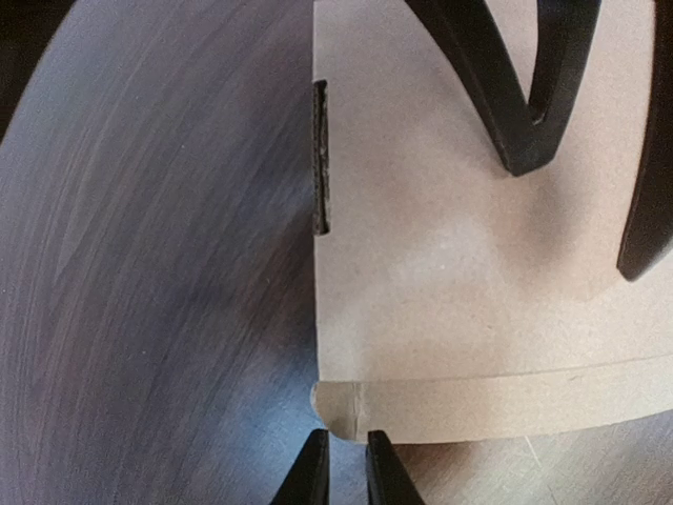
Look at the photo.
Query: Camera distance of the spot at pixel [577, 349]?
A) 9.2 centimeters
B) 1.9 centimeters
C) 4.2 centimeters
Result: A
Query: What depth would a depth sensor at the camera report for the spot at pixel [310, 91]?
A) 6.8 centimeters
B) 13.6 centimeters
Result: B
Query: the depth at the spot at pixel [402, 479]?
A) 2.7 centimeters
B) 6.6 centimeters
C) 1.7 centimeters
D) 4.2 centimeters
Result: B
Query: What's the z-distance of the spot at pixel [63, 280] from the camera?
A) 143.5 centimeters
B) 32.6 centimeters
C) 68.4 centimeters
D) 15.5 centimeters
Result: D
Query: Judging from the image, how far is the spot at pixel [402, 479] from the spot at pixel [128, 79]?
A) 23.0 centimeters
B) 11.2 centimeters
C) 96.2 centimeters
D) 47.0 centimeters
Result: A
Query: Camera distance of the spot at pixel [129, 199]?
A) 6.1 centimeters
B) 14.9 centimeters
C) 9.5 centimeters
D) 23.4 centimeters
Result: B
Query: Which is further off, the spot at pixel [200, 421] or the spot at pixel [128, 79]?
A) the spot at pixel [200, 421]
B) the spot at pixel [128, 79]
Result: B
